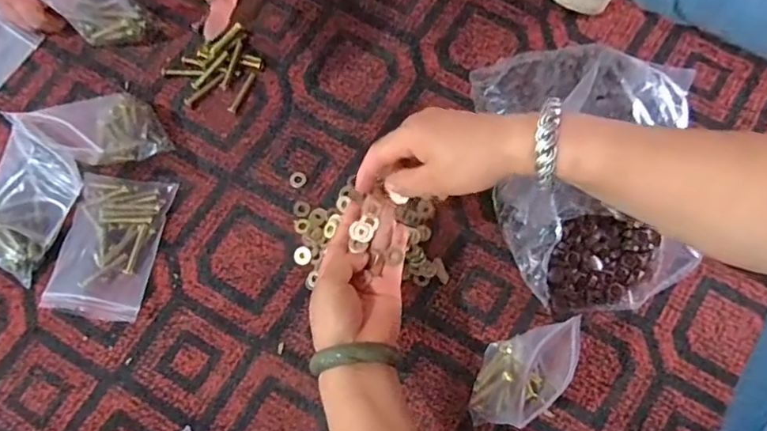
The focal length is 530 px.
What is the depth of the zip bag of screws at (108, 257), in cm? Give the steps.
Opposite edges: (129, 179), (86, 317)
Real size: about 14.5 cm
Apparent size = sqrt((129 - 86)^2 + (317 - 179)^2) = 145 px
Depth = focal length * real size / apparent size = 530 * 14.5 / 145 = 53.0 cm
